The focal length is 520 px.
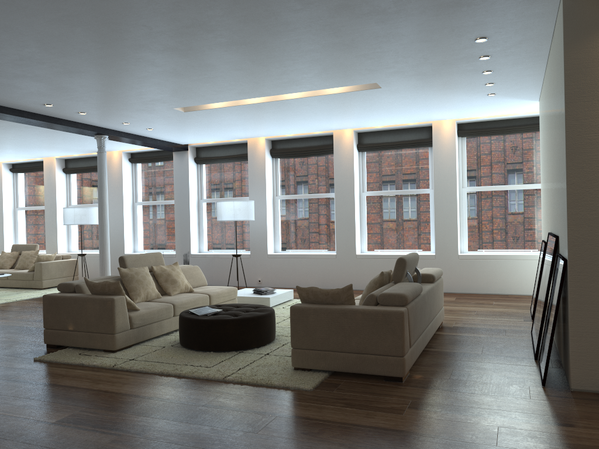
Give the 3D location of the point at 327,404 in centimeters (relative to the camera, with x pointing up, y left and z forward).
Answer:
(-130, -20, 373)

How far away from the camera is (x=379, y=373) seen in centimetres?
424

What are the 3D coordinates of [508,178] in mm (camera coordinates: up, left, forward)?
(810, -3633, 9037)

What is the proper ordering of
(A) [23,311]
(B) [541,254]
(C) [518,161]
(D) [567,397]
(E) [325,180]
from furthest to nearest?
(E) [325,180], (C) [518,161], (A) [23,311], (B) [541,254], (D) [567,397]

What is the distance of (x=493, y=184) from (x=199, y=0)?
6773mm

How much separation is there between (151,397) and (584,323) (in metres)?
3.31

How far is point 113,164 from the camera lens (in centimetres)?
1190

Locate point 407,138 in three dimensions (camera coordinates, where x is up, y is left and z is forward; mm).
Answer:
(1598, -1999, 9610)

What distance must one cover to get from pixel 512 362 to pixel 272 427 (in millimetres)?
2487

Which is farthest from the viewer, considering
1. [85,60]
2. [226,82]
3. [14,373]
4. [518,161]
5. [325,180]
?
[325,180]

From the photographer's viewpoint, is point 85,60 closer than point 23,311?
Yes

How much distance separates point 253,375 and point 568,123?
10.5 feet

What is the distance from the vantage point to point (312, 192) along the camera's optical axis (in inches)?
411

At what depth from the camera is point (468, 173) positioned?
928cm

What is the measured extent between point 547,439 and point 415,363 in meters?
1.71

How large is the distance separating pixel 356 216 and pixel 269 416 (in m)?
6.55

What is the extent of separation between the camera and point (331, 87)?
6542mm

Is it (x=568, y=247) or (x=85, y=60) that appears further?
(x=85, y=60)

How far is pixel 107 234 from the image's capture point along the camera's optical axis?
903 cm

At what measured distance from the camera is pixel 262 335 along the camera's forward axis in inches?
213

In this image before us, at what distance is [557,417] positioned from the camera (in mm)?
3405

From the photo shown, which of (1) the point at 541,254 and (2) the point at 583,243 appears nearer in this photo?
(2) the point at 583,243

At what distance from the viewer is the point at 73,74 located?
5696 mm
